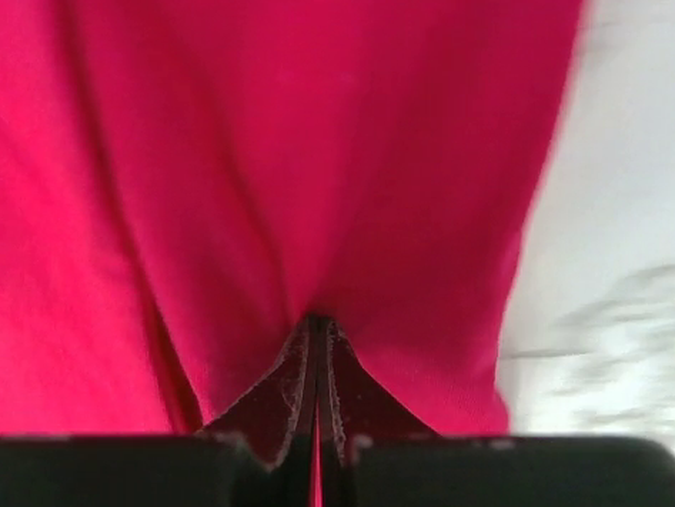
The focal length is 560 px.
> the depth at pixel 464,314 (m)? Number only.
0.143
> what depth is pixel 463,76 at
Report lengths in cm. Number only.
11.7
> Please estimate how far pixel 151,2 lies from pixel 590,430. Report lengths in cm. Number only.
17.3
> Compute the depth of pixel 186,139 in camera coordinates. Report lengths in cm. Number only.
12.4
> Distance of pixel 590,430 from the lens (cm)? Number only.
17.8
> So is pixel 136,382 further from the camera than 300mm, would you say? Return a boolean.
false
